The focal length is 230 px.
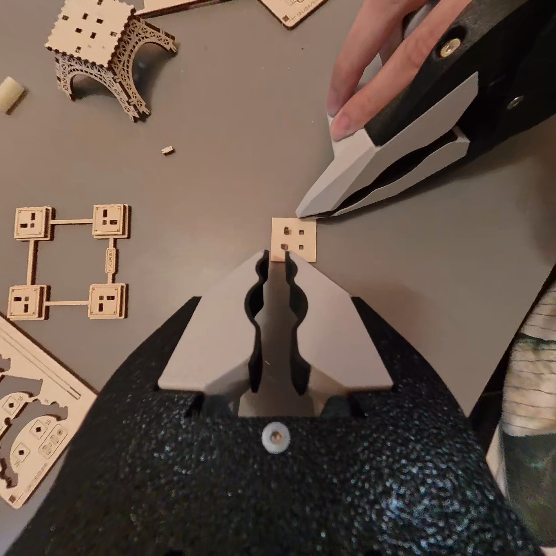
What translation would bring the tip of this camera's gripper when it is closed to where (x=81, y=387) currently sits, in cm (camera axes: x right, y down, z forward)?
(-13.6, 9.1, 0.9)

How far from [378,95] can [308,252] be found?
9.2 centimetres

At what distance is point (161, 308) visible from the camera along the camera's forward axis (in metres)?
0.168

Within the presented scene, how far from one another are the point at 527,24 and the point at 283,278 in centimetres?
14.6

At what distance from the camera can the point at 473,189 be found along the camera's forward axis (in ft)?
0.548

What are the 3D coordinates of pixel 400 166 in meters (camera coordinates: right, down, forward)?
(0.072, -0.066, 0.138)

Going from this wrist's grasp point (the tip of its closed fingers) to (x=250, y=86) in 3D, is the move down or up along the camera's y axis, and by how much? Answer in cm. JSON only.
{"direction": "up", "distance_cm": 13.3}

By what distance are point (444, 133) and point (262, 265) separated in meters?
0.111

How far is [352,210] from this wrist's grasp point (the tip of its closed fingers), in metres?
0.066

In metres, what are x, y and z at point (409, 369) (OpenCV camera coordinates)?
(0.039, 0.027, 0.068)

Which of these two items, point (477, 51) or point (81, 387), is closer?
point (477, 51)

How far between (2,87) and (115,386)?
0.866ft

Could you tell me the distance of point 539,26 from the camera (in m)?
0.079

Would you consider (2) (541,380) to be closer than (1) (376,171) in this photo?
No

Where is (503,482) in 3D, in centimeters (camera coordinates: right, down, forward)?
(17.7, 16.1, 18.4)

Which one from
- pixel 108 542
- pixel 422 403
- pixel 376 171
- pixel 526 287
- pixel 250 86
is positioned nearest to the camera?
pixel 108 542

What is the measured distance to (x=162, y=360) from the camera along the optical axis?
71mm

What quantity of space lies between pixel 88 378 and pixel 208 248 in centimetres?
12.6

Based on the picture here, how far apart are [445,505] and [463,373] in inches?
5.96

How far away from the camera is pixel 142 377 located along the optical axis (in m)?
0.066

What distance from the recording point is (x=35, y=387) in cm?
16.6

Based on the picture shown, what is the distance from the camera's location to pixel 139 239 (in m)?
0.173

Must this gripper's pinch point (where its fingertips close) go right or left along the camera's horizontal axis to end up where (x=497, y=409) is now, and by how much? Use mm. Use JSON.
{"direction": "right", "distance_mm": 181}

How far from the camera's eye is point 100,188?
0.582 feet

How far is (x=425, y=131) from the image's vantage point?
0.356 ft

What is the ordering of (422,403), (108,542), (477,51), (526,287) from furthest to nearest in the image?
(526,287), (477,51), (422,403), (108,542)
